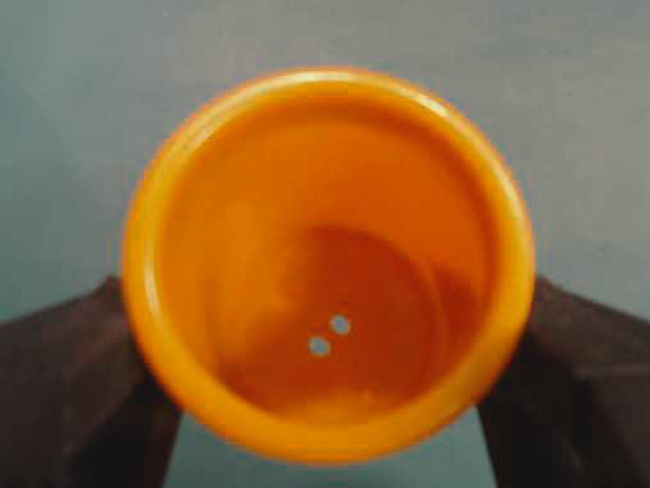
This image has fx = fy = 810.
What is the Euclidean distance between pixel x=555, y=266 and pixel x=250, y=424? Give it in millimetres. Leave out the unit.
103
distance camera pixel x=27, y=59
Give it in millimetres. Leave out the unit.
196
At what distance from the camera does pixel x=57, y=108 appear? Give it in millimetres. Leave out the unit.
190
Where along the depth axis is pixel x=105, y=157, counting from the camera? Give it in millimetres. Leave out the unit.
187
